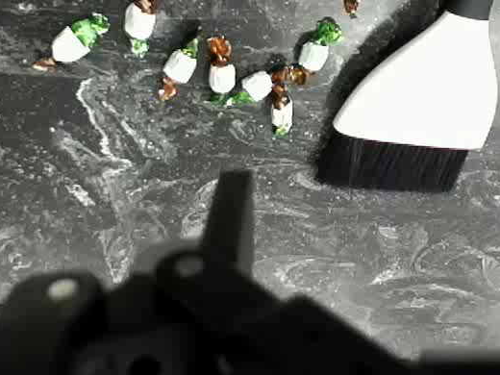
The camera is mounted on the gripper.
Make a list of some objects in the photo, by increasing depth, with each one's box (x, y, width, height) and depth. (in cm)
1. wrapped candy: [33, 12, 77, 59]; 50.3 cm
2. wrapped candy: [158, 38, 40, 63]; 53.5 cm
3. wrapped candy: [207, 37, 29, 62]; 54.5 cm
4. wrapped candy: [299, 17, 43, 55]; 55.6 cm
5. wrapped candy: [241, 70, 32, 32]; 56.0 cm
6. wrapped candy: [270, 84, 23, 54]; 57.9 cm

